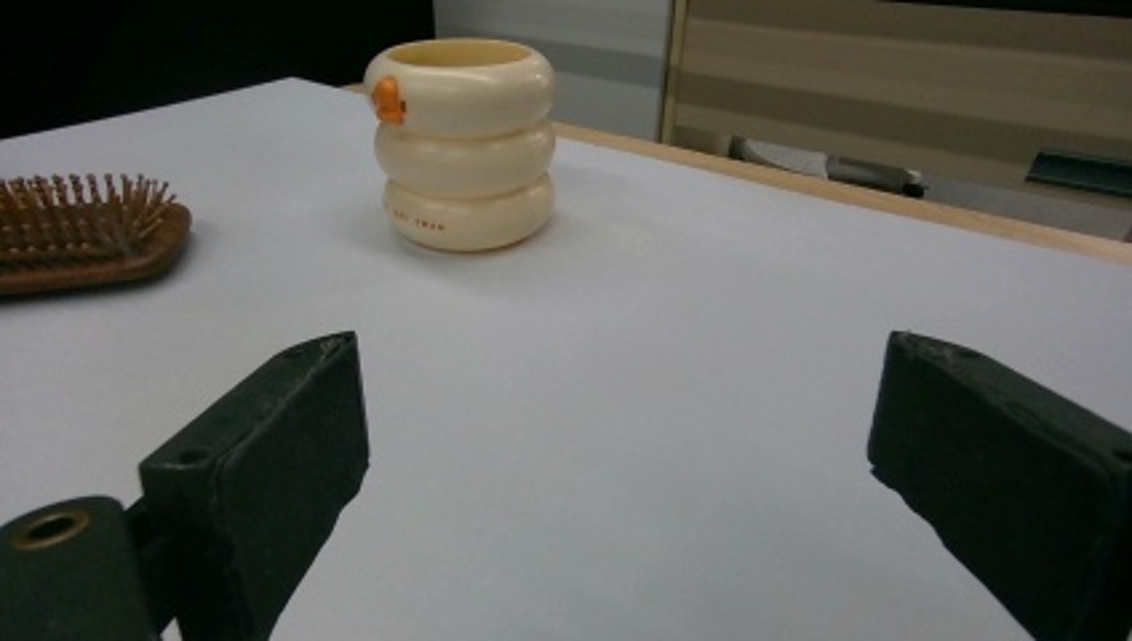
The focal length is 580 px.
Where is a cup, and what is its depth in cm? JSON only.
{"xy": [460, 140], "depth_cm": 29.4}
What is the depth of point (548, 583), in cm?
17.0
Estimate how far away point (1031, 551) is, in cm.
7.1
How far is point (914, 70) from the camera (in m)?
1.197
